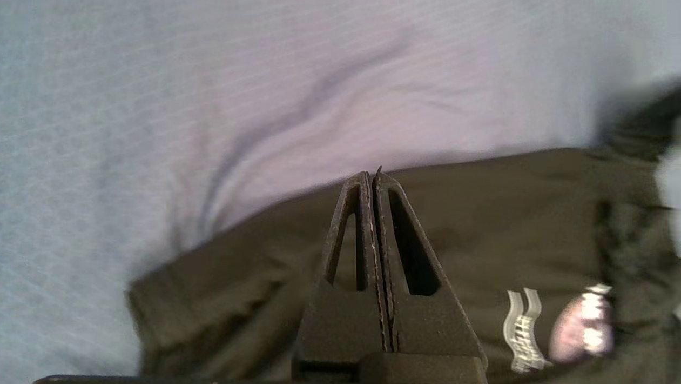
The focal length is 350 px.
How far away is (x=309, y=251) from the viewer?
0.767ft

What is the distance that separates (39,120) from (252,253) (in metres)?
0.133

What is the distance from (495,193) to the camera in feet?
1.062

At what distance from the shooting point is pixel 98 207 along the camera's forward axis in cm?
19.1

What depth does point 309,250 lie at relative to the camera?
0.234 metres

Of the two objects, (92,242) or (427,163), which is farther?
(427,163)

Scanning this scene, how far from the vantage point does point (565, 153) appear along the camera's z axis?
0.370 metres

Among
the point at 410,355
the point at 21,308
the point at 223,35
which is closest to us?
the point at 410,355

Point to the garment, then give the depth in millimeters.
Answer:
(506, 213), 328 millimeters

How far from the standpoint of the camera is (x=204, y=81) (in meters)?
0.229

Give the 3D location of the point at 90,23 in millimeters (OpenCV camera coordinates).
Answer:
(-143, -96, 201)

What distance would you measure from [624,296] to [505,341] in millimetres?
183

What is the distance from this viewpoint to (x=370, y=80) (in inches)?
10.98

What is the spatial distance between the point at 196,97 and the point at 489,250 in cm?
26.9

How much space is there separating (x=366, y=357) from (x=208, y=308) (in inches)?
6.16

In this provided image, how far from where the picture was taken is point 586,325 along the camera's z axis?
0.369 metres

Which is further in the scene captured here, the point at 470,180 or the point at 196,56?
the point at 470,180

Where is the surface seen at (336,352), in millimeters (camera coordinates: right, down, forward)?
(-1, 32, 69)
